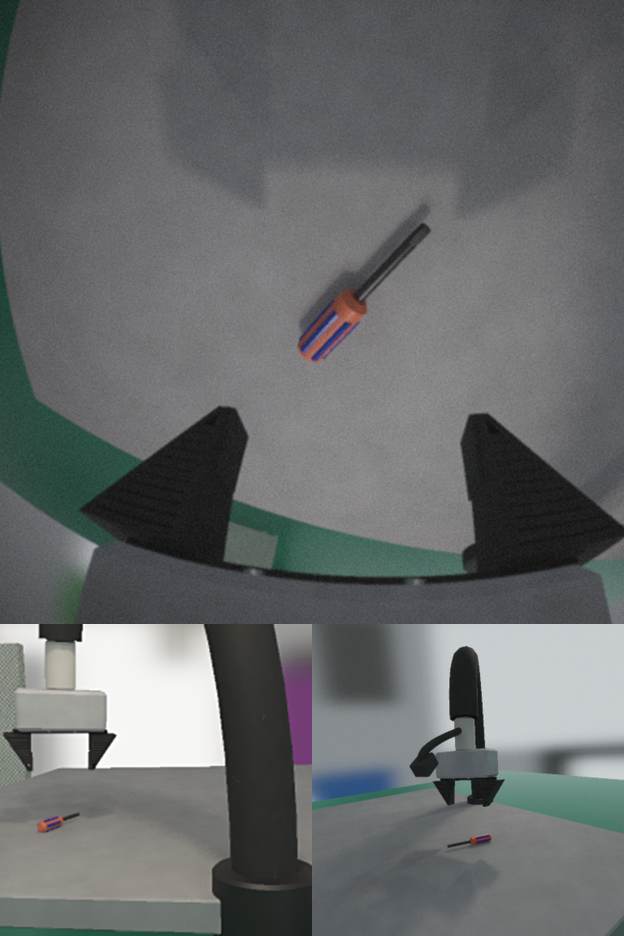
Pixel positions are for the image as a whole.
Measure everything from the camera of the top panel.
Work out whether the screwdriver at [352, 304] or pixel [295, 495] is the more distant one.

Pixel [295, 495].

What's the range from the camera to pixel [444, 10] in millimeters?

108 millimeters.

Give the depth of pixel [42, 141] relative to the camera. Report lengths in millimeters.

176 millimeters.

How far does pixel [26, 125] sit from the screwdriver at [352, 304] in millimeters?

233 millimeters.

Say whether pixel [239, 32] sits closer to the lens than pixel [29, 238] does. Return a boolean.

True

